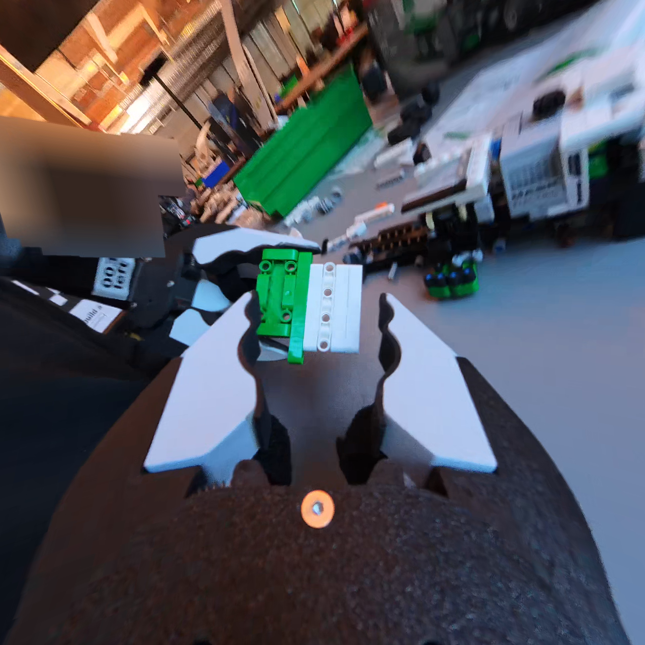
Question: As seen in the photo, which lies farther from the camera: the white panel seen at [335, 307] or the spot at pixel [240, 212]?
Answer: the spot at pixel [240, 212]

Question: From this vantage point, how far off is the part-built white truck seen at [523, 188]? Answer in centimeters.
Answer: approx. 14.4 cm

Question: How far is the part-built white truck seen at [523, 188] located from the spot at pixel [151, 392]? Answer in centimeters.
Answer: approx. 19.3 cm

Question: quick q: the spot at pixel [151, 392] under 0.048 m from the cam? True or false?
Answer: false

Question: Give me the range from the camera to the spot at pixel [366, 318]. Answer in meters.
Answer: approx. 0.234 m

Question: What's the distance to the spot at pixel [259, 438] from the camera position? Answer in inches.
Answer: approx. 2.9 in

